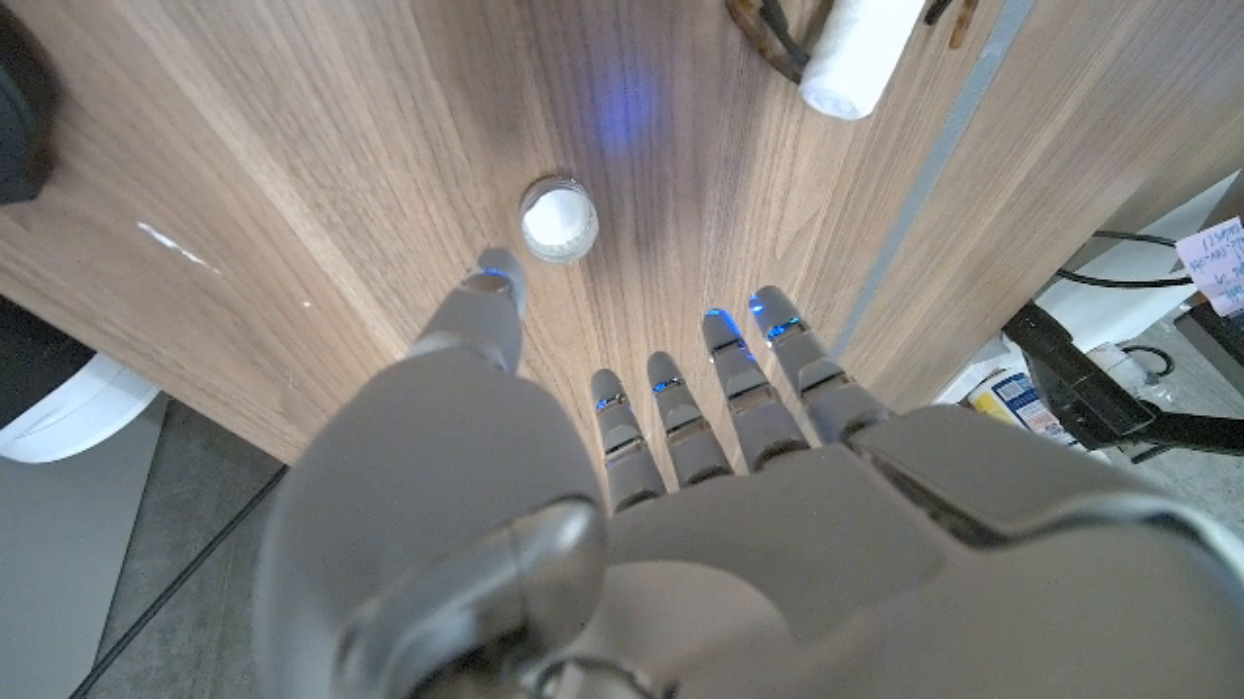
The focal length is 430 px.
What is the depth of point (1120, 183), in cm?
36.6
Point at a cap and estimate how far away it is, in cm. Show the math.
Position in the image: (558, 220)
Edge pixels: (519, 219), (597, 219)
Size in pixels = 597 − 519 = 78 px
Actual size ≈ 3.7 cm
Distance from the camera = focal length × actual size ÷ size in pixels = 430 × 3.7 ÷ 78 = 20.4 cm
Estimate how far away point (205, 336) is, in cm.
20.6
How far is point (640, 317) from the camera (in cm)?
29.8
